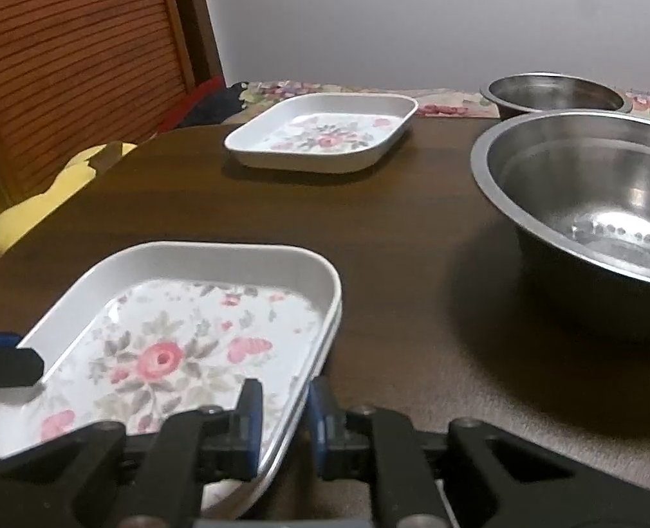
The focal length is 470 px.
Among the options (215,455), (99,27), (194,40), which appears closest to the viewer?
(215,455)

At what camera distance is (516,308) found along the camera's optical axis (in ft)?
0.719

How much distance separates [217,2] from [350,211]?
92.28 inches

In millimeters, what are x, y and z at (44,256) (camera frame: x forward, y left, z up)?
(333, 221, 8)

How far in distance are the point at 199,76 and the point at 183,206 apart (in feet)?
3.837

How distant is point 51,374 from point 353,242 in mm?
183

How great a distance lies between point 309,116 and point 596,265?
0.381 metres

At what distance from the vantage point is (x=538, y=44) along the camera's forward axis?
5.948ft

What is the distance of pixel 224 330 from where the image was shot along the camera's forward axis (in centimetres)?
19.6

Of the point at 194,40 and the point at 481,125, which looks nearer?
the point at 481,125

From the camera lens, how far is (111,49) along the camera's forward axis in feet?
3.339

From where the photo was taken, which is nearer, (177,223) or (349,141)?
(177,223)

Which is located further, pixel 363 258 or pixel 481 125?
pixel 481 125

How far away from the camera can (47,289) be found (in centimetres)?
29.1

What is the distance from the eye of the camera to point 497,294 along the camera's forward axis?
0.229m

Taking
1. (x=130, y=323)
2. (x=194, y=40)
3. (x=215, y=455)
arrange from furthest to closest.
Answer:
(x=194, y=40) > (x=130, y=323) > (x=215, y=455)

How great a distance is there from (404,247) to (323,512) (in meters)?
0.163

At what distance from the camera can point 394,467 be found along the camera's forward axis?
2.95 inches

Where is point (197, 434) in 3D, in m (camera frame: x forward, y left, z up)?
(0.088, 0.025, -0.034)

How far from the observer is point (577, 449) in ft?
0.495

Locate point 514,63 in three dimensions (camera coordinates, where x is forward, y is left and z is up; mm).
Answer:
(1906, -868, 905)

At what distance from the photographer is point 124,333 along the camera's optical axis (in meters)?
0.204

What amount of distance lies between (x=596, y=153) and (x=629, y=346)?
0.128 m
